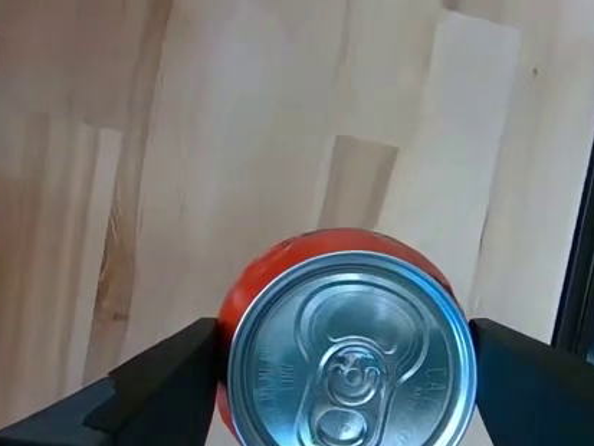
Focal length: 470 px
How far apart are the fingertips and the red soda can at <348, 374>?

Something like 15mm.

